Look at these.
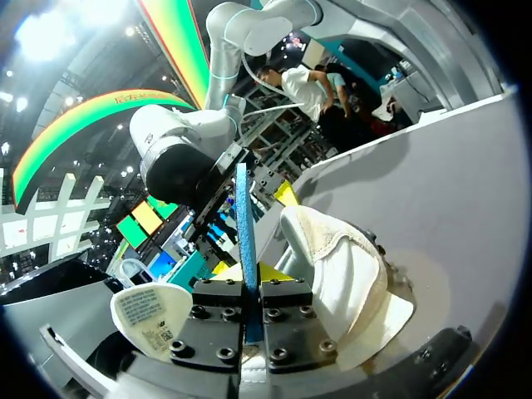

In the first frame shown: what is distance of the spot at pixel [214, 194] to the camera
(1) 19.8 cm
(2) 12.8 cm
(1)
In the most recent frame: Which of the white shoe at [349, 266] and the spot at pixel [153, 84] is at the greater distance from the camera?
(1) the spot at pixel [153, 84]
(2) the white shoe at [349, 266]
(1)
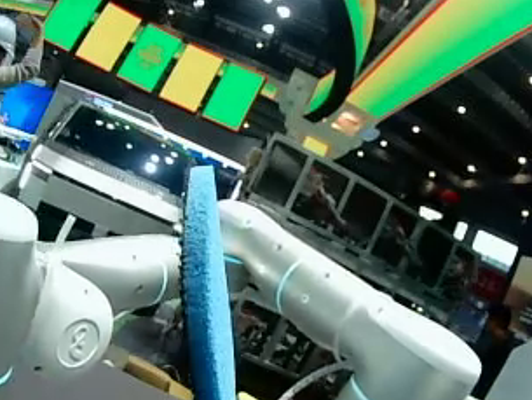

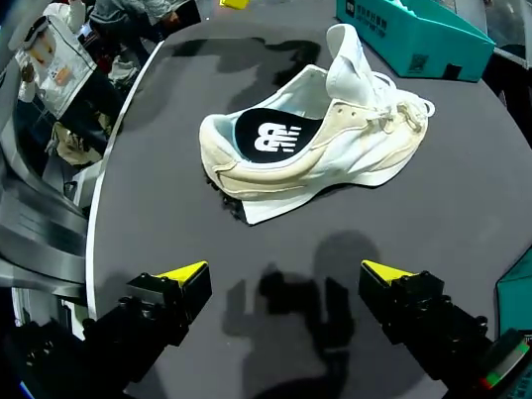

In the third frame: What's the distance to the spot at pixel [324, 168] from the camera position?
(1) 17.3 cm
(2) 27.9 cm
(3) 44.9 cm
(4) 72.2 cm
(1)
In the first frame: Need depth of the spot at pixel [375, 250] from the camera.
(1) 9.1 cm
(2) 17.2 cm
(1)
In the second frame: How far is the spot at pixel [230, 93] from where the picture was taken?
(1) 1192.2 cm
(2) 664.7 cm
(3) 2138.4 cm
(2)
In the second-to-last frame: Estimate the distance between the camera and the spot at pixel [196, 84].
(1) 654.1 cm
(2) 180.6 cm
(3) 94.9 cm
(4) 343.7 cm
(1)
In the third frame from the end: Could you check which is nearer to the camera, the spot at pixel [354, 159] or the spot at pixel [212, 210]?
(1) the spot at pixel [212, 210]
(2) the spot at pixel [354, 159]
(1)
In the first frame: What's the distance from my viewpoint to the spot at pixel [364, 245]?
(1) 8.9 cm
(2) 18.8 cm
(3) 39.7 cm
(1)
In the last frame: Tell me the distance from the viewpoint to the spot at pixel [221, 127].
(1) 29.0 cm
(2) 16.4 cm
(2)
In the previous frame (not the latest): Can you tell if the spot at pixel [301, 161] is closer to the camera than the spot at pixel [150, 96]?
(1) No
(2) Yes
(2)
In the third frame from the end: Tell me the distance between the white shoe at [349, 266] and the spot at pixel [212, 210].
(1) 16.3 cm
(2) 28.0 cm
(1)
